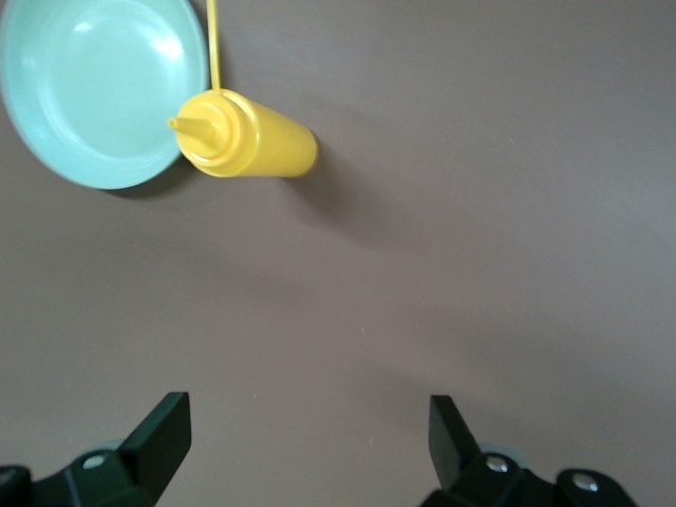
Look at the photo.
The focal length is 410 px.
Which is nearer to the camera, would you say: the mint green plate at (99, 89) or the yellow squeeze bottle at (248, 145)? yellow squeeze bottle
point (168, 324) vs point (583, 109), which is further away point (168, 324)
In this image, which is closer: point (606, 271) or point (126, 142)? point (606, 271)
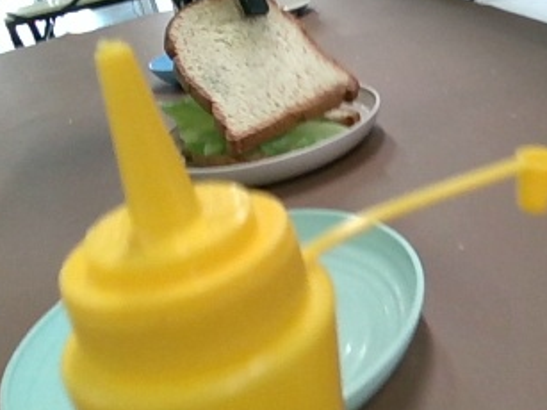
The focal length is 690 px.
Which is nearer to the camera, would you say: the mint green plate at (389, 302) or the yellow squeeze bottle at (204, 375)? yellow squeeze bottle
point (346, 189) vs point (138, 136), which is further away point (346, 189)
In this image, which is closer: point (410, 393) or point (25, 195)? point (410, 393)
